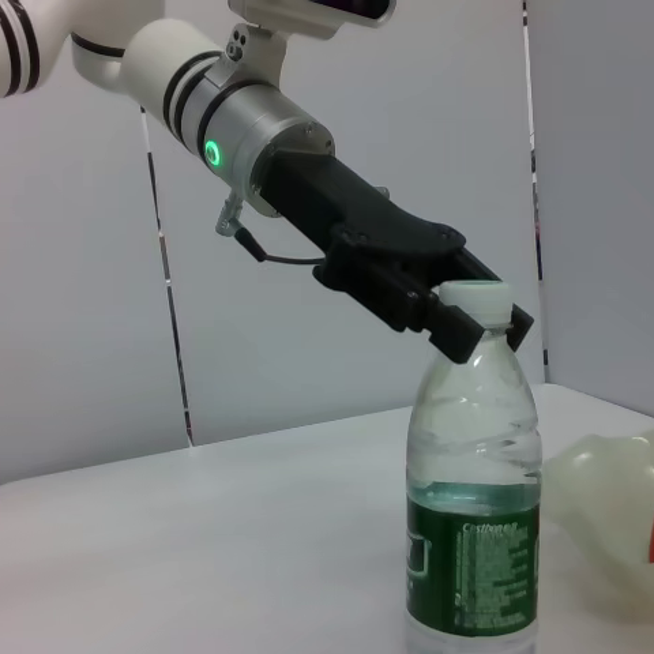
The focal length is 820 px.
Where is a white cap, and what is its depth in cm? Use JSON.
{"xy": [488, 303], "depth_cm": 37.5}
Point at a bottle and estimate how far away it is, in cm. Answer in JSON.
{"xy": [473, 476], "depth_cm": 36.3}
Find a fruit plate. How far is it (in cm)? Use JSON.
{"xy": [606, 484], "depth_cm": 53.1}
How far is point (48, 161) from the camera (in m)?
0.78
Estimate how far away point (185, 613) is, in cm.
48.8
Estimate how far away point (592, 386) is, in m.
0.86
